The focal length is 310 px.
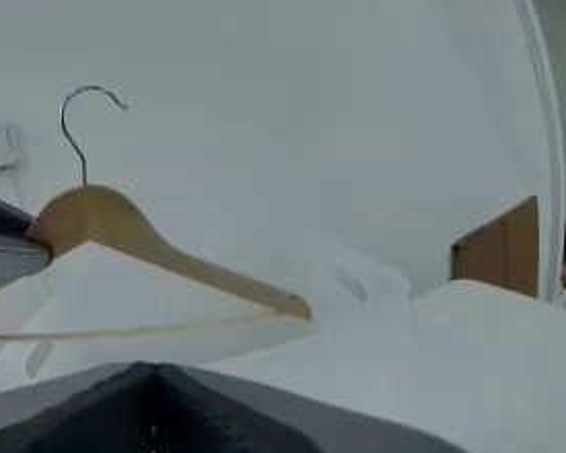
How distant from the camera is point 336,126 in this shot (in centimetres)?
75.2

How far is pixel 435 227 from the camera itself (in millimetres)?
969

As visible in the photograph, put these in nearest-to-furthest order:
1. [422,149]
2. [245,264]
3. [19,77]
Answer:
1. [19,77]
2. [245,264]
3. [422,149]

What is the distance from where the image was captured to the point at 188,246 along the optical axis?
0.62 metres

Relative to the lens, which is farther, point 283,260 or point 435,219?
point 435,219

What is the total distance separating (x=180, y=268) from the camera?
253mm

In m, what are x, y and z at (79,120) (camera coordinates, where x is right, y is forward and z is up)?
(-0.374, 0.481, 0.207)

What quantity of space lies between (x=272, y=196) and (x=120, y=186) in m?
0.33

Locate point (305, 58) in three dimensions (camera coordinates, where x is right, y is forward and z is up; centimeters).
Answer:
(7.1, 69.3, 38.1)

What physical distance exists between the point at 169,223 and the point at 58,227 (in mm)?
419

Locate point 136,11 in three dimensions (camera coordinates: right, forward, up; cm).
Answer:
(-26.3, 50.1, 44.5)

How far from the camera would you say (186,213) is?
2.001 feet

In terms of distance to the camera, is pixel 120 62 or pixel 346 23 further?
pixel 346 23

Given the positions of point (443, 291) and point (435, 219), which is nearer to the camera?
point (443, 291)

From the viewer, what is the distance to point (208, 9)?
1.877 ft

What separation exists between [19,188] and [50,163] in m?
0.08

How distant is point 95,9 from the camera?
1.510 ft

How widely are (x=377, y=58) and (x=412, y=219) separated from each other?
1.423 ft

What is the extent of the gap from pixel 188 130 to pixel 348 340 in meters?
0.50

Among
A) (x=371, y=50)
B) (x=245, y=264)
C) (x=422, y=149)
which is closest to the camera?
(x=245, y=264)

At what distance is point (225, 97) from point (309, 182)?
268 mm

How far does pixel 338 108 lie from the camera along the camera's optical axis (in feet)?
2.46

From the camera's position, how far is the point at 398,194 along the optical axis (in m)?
0.87
